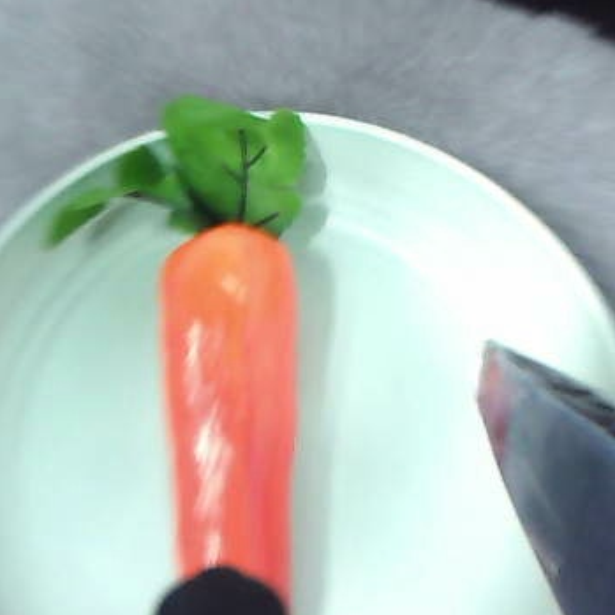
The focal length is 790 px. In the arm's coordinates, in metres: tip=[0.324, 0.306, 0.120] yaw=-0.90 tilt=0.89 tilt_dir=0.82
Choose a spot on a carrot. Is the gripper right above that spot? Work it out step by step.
Carrot: pixel (229, 406)
Where the gripper would land: (258, 456)
Error right in the image ≈ -0.006 m
Error up in the image ≈ 0.011 m
Image right, in the arm's axes = (cos(yaw), sin(yaw)) = (cos(-0.90), sin(-0.90)) = (0.622, -0.783)
Image up, in the arm's axes = (-sin(yaw), cos(yaw)) = (0.783, 0.622)
Move = error right * image right + error up * image up = -0.006 * (0.622, -0.783) + 0.011 * (0.783, 0.622) = (0.005, 0.012) m
Target = tip + move = (0.324, 0.306) + (0.005, 0.012) = (0.329, 0.318) m
Distance to move = sqrt(0.005^2 + 0.012^2) = 0.013 m
Lined up (within 0.02 m)? 0.013 < 0.02, so yes
